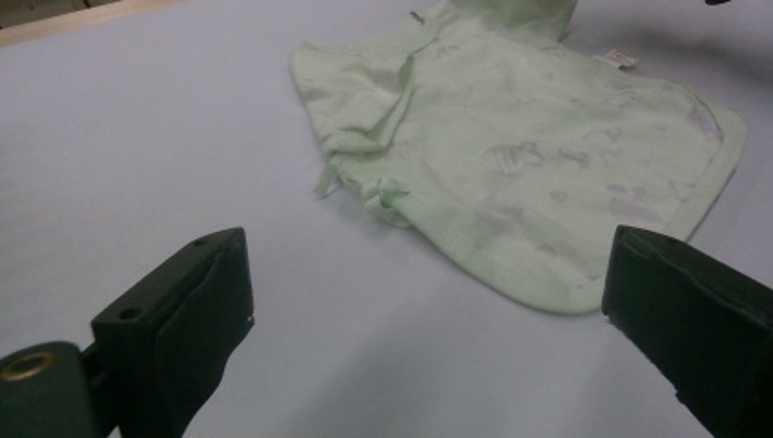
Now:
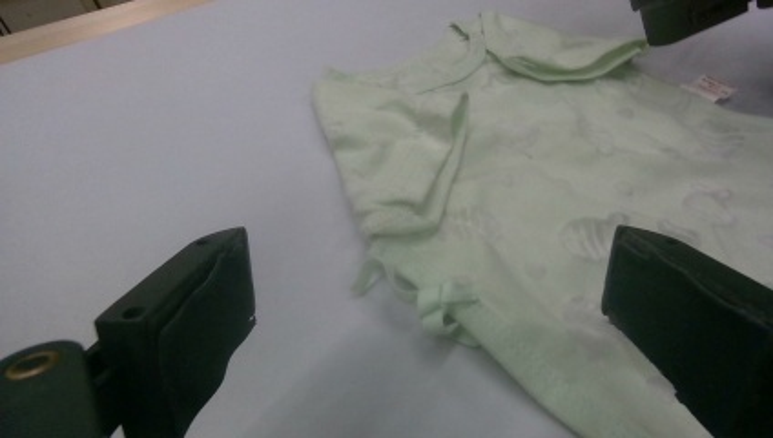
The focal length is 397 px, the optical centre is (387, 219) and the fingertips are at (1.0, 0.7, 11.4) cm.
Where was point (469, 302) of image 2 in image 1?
[402, 192]
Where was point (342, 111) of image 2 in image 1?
[313, 72]
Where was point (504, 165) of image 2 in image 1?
[442, 111]
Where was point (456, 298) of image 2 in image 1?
[392, 188]
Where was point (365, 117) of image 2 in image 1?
[331, 76]
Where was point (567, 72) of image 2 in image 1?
[503, 46]
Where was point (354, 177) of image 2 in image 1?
[320, 117]
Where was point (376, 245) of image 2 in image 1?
[334, 159]
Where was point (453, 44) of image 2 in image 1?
[411, 27]
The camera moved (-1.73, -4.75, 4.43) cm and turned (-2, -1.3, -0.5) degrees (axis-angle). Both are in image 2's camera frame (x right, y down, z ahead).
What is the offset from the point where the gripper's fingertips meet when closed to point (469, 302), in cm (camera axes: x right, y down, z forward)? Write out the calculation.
Match in image 1: (402, 192)
Lens distortion: small
Without the rotation = (402, 192) rotated by (2, 1.3, 0.5) degrees = (411, 178)
Parallax in y = 178 − 302 = -124 px
Pixels from centre = 178 − 219 = -41 px
Depth = (focal length × move down − pixels from centre × move ahead) ÷ parallax = (397 × (-4.75) − (-41) × 4.43) ÷ (-124) = (-1885.75 − (-181.63)) ÷ (-124) = -1704.12 ÷ (-124) = 13.7 cm
Right of the camera = (x − centre x) × depth ÷ focal length = (469 − 387) × 13.7 ÷ 397 = 2.8 cm
Down from the camera = (y − centre y) × depth ÷ focal length = (302 − 219) × 13.7 ÷ 397 = 2.9 cm
Offset = (right, down, depth) − fingertips = (2.8, 2.9, 13.7) − (1.0, 0.7, 11.4) = (1.8, 2.2, 2.3) cm
Between the fingers? no
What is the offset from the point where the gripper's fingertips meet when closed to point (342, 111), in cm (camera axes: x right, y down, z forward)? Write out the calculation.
Match in image 1: (313, 72)
Lens distortion: small
Without the rotation = (313, 72) rotated by (2, 1.3, 0.5) degrees = (323, 56)
Parallax in y = 56 − 111 = -55 px
Pixels from centre = 56 − 219 = -163 px
Depth = (focal length × move down − pixels from centre × move ahead) ÷ parallax = (397 × (-4.75) − (-163) × 4.43) ÷ (-55) = (-1885.75 − (-722.09)) ÷ (-55) = -1163.66 ÷ (-55) = 21.2 cm
Right of the camera = (x − centre x) × depth ÷ focal length = (342 − 387) × 21.2 ÷ 397 = -2.4 cm
Down from the camera = (y − centre y) × depth ÷ focal length = (111 − 219) × 21.2 ÷ 397 = -5.8 cm
Offset = (right, down, depth) − fingertips = (-2.4, -5.8, 21.2) − (1.0, 0.7, 11.4) = (-3.4, -6.5, 9.8) cm
Between the fingers? no
